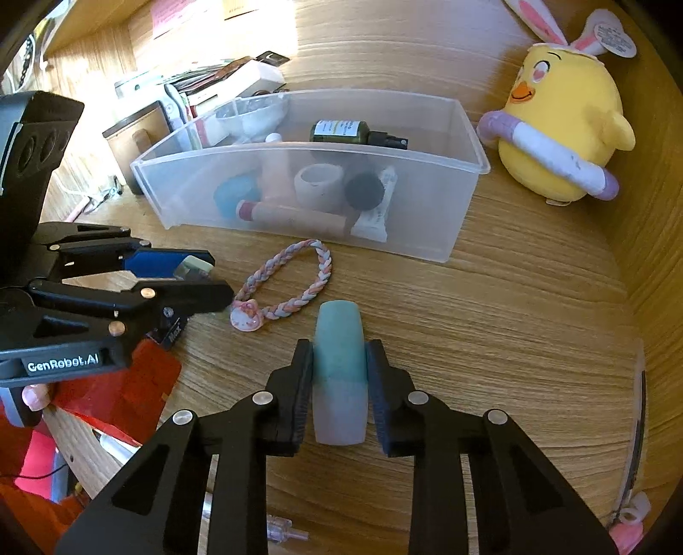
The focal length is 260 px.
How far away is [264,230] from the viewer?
0.623 feet

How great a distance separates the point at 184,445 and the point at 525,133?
263 mm

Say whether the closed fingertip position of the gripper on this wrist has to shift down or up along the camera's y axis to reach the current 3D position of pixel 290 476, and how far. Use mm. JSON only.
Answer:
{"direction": "down", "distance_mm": 50}

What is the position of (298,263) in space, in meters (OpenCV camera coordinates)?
(-0.026, -0.013, 0.172)

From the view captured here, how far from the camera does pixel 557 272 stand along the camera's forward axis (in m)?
0.148

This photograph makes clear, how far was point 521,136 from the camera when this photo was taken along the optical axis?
0.145 meters

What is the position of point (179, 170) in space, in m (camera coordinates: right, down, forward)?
(-0.113, -0.081, 0.152)

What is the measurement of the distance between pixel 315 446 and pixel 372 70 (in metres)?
0.394

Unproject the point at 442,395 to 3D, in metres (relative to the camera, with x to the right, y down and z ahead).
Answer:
(0.051, 0.054, 0.112)

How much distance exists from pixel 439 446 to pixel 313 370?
66mm

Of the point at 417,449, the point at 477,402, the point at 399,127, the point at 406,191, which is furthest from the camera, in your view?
the point at 399,127

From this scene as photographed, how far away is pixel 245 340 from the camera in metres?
0.140

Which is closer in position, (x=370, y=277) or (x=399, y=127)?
(x=370, y=277)

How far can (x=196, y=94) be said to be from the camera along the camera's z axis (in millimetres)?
250

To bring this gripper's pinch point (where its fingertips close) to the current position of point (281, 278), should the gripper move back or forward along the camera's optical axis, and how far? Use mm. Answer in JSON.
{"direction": "forward", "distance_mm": 36}

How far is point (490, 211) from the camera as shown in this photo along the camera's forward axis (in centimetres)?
19.2

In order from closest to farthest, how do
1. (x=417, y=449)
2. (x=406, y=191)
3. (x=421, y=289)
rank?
(x=417, y=449) → (x=406, y=191) → (x=421, y=289)

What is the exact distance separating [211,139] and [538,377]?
0.352m

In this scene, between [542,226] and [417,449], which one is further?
[542,226]

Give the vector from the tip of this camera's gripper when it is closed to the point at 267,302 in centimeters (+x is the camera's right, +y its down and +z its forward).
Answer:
(-4.3, -2.4, 2.5)

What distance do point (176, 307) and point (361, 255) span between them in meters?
0.115

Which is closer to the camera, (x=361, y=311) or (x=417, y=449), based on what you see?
(x=417, y=449)

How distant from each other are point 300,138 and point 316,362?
0.259m

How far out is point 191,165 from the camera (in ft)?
0.483

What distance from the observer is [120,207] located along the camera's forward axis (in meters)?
0.273

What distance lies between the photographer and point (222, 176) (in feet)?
0.496

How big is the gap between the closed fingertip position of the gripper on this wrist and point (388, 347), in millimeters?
26
